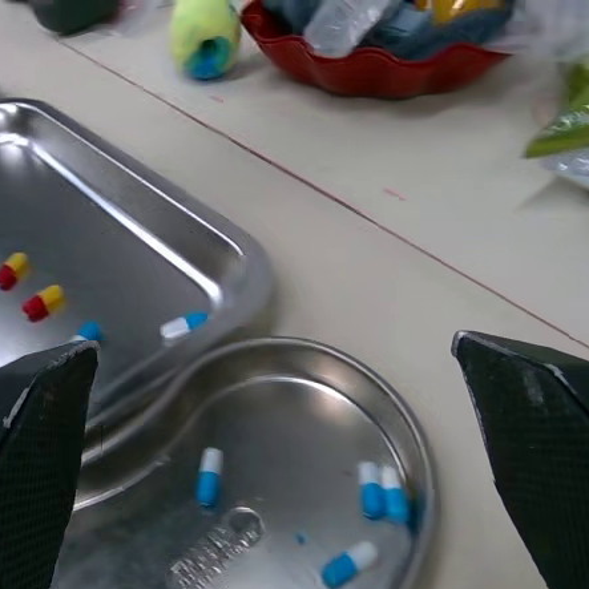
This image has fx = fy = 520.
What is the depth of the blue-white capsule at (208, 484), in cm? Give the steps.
Actual size ≈ 2.2 cm
Edges: (206, 505), (212, 449)
Size in the image = √((212 - 206)² + (505 - 449)²) = 56 px
Depth = focal length · actual size / size in the image = 520 · 2.2 / 56 = 20.4 cm
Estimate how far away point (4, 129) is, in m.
0.40
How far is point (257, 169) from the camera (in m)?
0.35
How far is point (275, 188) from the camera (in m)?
0.33
